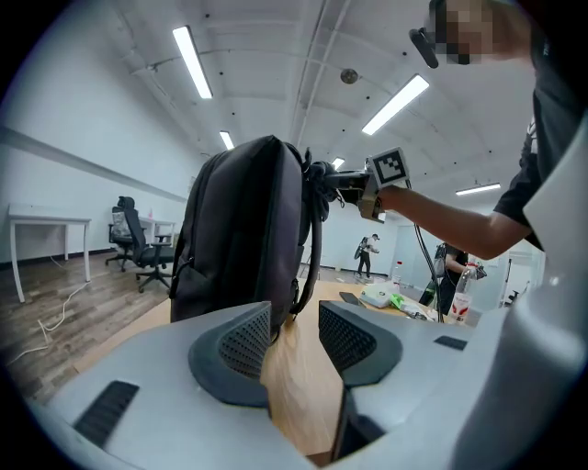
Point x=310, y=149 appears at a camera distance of 3.8 m.
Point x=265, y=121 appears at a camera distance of 2.7 m.
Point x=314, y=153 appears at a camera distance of 4.0 m.
